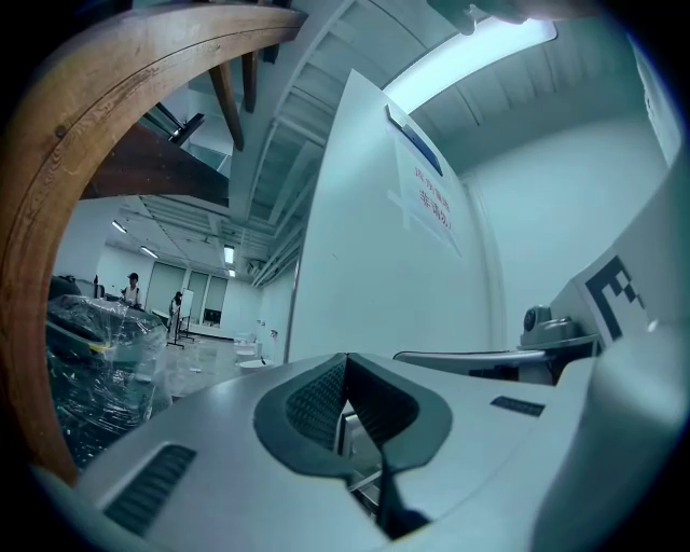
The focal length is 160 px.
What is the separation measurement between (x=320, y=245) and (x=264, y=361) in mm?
3225

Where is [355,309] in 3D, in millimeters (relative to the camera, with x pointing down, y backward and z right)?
(35, -163, 10)

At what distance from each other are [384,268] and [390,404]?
0.153m

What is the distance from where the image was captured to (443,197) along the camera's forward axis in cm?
41.9

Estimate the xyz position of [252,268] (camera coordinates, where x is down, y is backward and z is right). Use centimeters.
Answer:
(-15.3, -340.1, -210.5)

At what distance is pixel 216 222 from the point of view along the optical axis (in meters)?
1.976

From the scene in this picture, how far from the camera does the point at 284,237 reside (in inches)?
95.24

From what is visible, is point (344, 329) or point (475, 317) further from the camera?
point (475, 317)

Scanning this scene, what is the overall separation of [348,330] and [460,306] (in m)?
0.351

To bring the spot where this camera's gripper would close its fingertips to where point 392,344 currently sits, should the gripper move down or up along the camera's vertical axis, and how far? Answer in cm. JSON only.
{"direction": "down", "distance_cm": 3.2}

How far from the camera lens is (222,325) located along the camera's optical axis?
10.778 feet

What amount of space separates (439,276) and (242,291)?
439.0 cm

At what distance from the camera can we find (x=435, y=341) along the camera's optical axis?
25.2cm

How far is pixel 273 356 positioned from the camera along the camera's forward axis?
2.985m

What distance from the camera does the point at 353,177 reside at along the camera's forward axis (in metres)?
0.194

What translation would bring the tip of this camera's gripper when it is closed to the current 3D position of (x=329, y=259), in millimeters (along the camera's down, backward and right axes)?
(-69, -45, -24)

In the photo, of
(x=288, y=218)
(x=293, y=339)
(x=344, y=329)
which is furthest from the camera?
(x=288, y=218)

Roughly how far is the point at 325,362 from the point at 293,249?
8.120 feet

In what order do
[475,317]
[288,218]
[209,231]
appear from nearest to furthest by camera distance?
1. [475,317]
2. [288,218]
3. [209,231]

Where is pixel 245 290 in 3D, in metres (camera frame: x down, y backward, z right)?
(0.376, -3.727, -2.534)

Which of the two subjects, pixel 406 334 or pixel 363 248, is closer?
pixel 363 248

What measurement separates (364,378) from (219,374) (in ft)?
13.168

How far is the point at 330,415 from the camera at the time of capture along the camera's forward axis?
0.081 m

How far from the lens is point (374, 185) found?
0.717 ft

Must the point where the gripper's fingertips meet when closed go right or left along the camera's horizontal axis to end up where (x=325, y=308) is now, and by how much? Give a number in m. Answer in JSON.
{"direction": "left", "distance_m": 0.026}

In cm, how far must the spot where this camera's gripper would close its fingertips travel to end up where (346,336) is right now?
4.2
